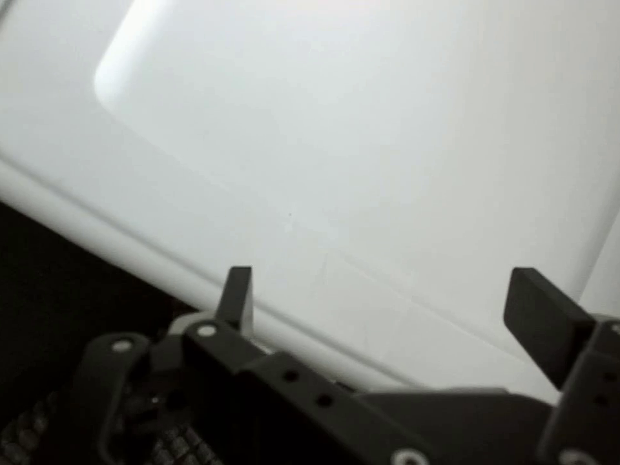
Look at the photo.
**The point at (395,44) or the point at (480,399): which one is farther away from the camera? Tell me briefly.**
The point at (395,44) is further.

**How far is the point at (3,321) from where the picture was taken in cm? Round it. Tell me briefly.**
Close to 32 centimeters.

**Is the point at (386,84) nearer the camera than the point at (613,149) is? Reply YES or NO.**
YES

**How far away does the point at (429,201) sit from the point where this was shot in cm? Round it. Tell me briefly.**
Maybe 27 centimeters.

